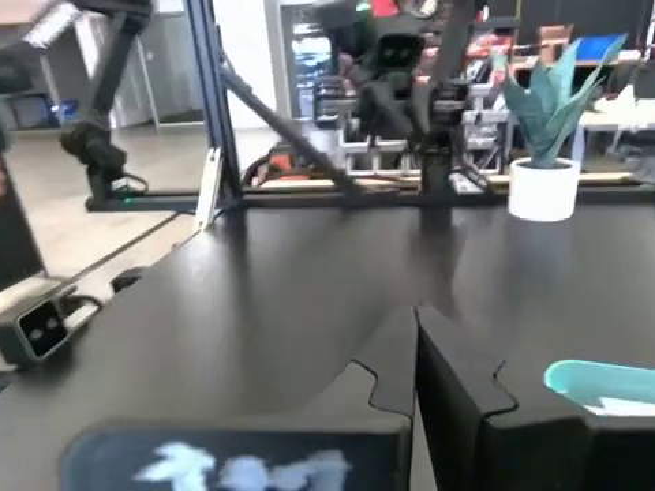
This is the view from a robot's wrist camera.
- Which is nearer to us in this shot, the spot at (131, 254) or the spot at (126, 371)? Answer in JSON.
- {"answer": "spot at (126, 371)"}
- Which one is farther, camera-wise: the spot at (128, 177) or the spot at (295, 313)? Answer in JSON.
- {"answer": "spot at (128, 177)"}
- Estimate the camera's range to the spot at (202, 192). In inches, please. Answer in JSON.
- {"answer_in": 29.0}
- what's the real distance the spot at (131, 254) to the spot at (546, 70)
In inches, please. Answer in JSON.
- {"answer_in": 108.5}
- the depth at the spot at (546, 70) in inches? Answer in JSON.
- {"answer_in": 21.8}
- Estimate how far the spot at (295, 313) lies from the spot at (202, 192) in the physical scene. In inches, please. Answer in JSON.
- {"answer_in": 14.5}
- Depth of the spot at (539, 160) from the viewer in inches? Answer in JSON.
- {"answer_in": 23.4}
